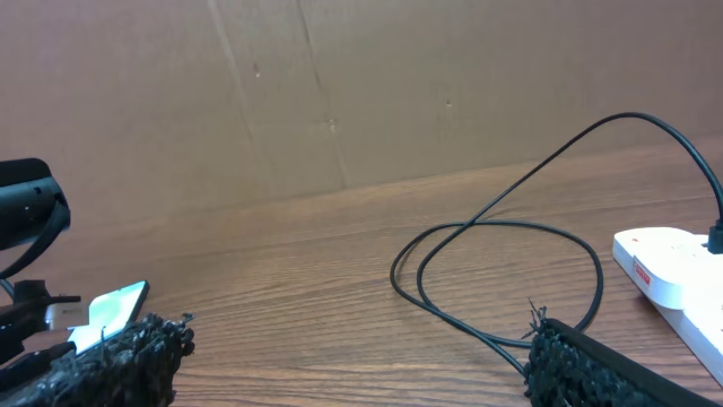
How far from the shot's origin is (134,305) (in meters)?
0.454

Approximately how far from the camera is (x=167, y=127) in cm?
64.9

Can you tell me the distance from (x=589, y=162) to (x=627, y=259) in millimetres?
267

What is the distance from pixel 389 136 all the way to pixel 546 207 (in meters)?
0.257

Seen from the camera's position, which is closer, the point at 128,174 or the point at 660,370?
the point at 660,370

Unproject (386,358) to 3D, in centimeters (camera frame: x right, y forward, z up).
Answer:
(2.5, 31.3, -13.4)

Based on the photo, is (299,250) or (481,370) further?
(299,250)

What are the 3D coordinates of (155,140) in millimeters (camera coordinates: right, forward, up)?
(-370, 665, 112)

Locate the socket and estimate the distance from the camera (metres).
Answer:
(667, 266), 0.264 metres

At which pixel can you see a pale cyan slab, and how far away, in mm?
(114, 305), 468 mm

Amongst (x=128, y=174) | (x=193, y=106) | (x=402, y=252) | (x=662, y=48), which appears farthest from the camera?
(x=128, y=174)

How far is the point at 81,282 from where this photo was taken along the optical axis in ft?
1.869

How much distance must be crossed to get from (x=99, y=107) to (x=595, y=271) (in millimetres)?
787

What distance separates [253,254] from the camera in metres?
0.520

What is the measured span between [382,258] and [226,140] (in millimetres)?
373

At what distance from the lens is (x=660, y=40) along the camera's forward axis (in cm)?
47.9

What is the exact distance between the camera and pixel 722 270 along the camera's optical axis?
246mm

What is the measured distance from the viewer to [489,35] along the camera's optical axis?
1.666ft

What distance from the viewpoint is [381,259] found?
17.34 inches

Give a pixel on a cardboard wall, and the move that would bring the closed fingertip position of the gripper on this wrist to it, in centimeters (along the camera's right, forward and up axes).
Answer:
(340,91), offset (-2.7, 48.0, 20.9)
